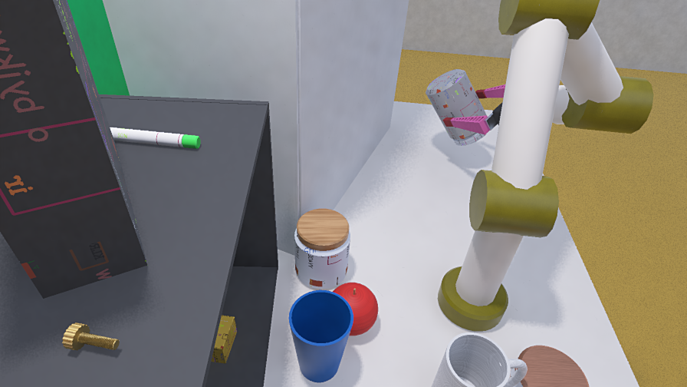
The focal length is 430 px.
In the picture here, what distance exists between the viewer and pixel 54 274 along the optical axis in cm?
26.6

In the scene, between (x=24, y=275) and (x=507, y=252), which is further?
(x=507, y=252)

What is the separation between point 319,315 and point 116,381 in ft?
1.038

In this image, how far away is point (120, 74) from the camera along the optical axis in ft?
3.376

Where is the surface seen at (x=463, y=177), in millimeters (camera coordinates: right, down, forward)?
(245, -32, 874)

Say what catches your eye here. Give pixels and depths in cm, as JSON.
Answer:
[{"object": "bolt", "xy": [84, 336], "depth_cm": 24.4}, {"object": "mug", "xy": [477, 364], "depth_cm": 51.4}, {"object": "jar", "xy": [322, 248], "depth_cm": 58.2}]

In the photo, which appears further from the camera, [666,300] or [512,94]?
[666,300]

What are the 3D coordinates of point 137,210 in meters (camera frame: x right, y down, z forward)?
(-0.163, 0.014, 0.339)

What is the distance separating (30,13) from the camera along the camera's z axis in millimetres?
184

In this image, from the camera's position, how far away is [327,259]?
59.2cm

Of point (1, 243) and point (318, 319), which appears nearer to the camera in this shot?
point (1, 243)

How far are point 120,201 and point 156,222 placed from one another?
0.075m

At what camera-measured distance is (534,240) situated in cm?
74.6

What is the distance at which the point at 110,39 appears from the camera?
0.973m

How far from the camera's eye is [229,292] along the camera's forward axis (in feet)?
2.028

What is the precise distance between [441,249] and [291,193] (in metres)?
0.278

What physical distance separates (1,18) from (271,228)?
0.443m

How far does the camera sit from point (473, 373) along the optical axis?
0.528m
